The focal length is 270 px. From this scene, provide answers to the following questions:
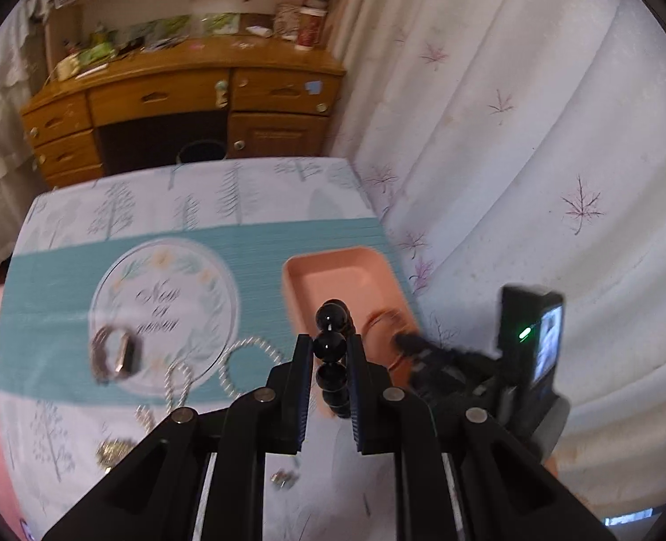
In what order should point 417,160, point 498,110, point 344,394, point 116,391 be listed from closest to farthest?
1. point 344,394
2. point 116,391
3. point 498,110
4. point 417,160

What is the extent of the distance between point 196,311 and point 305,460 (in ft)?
0.68

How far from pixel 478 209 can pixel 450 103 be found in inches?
7.72

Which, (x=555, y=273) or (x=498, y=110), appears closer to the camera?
(x=555, y=273)

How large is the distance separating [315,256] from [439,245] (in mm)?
295

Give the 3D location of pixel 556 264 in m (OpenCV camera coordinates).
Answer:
(0.284, -0.007, 0.260)

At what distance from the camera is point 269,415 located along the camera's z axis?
2.83 inches

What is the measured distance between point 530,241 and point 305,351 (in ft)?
1.10

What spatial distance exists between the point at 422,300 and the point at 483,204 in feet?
0.72

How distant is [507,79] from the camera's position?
0.27 m

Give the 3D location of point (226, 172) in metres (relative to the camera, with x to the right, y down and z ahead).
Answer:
(-0.180, -0.166, 0.416)

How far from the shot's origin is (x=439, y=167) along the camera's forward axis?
1.453 feet

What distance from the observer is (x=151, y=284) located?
0.29m

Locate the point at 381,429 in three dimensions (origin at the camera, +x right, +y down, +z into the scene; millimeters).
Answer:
(14, 46, 68)

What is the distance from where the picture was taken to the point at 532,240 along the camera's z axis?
0.29m

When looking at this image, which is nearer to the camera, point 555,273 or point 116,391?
point 116,391

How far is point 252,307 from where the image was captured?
1.021 ft

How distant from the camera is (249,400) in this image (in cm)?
7.5

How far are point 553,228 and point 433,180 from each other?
0.843 feet

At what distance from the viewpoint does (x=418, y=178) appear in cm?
48.9

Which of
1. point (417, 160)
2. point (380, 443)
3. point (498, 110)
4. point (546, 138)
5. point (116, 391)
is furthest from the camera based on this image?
point (417, 160)

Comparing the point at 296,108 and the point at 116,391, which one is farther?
the point at 296,108

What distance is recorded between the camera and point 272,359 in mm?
286
